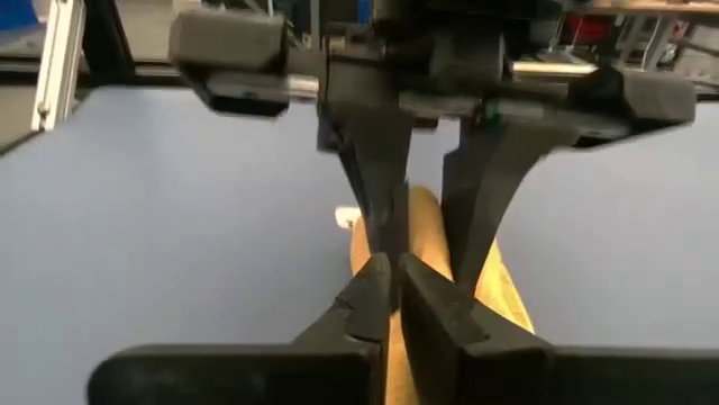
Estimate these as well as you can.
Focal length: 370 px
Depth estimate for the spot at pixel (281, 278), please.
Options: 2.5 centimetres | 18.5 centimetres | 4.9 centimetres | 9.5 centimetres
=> 18.5 centimetres
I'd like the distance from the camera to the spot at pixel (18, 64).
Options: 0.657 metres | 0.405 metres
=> 0.405 metres
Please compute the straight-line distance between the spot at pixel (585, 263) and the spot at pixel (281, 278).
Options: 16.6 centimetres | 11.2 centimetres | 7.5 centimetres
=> 16.6 centimetres
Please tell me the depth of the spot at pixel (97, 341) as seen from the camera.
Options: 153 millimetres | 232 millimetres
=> 153 millimetres
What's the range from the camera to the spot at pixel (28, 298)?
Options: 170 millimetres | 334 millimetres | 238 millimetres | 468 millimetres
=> 170 millimetres
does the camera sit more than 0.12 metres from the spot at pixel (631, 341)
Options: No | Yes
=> Yes
